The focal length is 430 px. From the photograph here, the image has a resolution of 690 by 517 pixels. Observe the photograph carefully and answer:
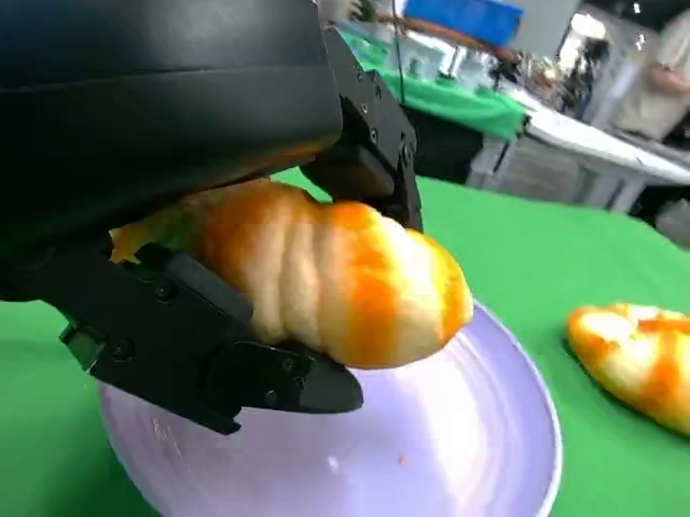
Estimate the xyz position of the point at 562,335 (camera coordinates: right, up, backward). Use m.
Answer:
(0.153, -0.055, -0.305)

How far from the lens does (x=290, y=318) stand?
0.342 ft

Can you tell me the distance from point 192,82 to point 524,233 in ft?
1.556

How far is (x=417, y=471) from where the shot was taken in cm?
17.2

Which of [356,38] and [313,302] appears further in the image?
[356,38]

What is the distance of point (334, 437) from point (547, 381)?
0.476ft

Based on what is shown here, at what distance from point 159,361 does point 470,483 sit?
14.6 cm

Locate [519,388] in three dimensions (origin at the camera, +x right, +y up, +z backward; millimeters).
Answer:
(83, -64, -210)

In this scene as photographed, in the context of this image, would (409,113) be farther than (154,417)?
Yes

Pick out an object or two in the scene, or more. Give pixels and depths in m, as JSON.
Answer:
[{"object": "plate", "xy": [475, 442], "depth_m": 0.192}, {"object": "bread", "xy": [333, 276], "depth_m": 0.106}]

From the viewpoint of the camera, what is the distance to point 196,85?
0.063 meters

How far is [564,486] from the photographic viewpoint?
18.8cm

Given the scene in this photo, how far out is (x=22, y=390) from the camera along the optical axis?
0.163 metres

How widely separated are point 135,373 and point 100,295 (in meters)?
0.016

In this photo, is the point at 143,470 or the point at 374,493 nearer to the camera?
the point at 143,470

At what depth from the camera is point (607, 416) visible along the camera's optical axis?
23.8cm

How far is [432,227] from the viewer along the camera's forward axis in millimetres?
428

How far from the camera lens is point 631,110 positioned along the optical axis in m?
2.513
